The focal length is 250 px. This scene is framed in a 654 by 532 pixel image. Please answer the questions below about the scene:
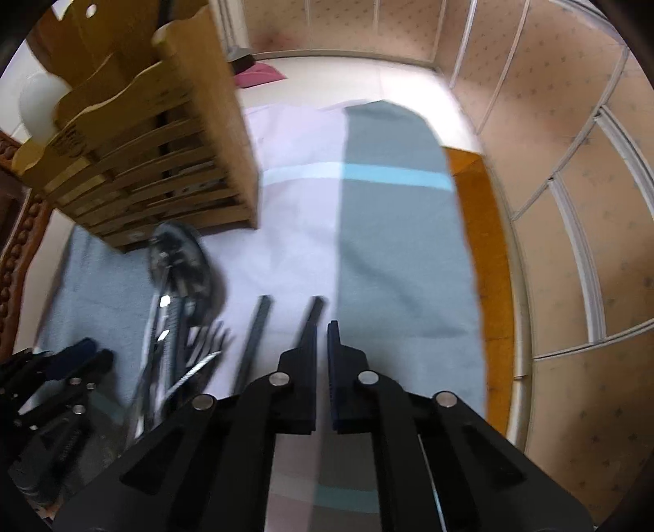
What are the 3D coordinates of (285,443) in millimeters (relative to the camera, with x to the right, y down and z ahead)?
(-21, 96, 111)

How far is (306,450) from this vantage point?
109 mm

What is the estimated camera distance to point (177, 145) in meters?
0.09

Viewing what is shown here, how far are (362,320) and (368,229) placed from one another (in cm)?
5.6

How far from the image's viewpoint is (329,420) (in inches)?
4.54

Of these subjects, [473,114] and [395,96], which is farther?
[395,96]

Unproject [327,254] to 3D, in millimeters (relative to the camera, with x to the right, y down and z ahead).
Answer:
(2, -7, 152)

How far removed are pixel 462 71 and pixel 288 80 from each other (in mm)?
861

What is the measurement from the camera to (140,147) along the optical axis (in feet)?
0.28

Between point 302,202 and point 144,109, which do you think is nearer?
point 144,109

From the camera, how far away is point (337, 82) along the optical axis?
1.00m

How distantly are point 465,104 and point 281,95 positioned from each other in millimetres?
839

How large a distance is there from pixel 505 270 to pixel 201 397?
0.637 ft

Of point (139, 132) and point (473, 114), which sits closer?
point (139, 132)

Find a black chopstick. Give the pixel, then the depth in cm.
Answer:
[307,323], 13.2 cm

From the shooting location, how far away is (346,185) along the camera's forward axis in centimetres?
16.8

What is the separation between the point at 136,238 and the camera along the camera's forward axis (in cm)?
15.6

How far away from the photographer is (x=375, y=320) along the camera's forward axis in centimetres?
13.4
